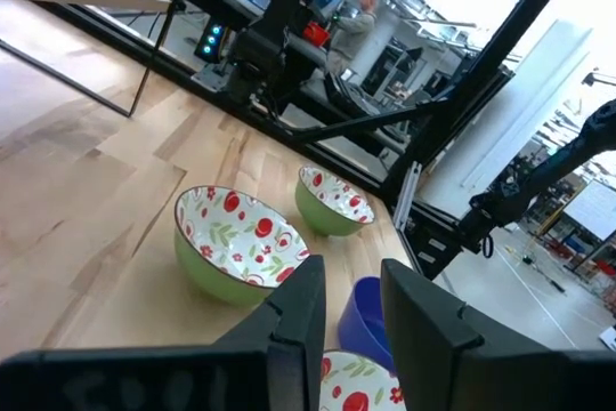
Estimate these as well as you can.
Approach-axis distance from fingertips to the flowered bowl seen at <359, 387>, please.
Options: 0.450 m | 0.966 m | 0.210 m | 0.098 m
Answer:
0.098 m
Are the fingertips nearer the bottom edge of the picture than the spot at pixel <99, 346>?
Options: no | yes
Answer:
no
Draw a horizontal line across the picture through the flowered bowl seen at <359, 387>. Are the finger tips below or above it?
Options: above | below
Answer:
above
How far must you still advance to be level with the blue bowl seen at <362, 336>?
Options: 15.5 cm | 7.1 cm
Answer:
15.5 cm
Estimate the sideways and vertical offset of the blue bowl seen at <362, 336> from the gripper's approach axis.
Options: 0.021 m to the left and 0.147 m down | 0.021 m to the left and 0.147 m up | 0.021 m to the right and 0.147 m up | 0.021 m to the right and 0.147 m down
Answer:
0.021 m to the right and 0.147 m down
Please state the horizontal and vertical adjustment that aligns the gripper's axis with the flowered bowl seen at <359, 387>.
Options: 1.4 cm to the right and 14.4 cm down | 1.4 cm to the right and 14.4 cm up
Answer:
1.4 cm to the right and 14.4 cm down
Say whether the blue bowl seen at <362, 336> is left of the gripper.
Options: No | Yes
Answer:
No
